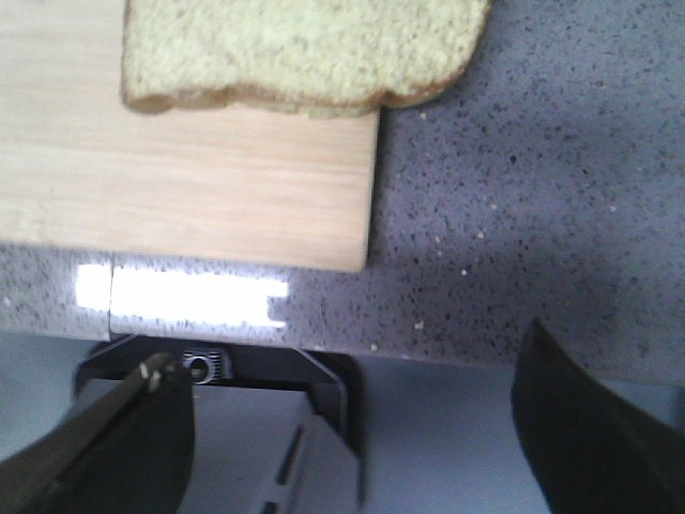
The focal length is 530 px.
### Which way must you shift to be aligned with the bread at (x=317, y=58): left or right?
left

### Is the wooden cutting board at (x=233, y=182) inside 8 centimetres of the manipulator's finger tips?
no

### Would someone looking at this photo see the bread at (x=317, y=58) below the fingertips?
no

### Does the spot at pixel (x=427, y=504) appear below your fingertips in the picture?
yes

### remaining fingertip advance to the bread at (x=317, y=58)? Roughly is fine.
12 centimetres

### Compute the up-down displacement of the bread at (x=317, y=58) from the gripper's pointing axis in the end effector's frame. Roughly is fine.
7 centimetres up

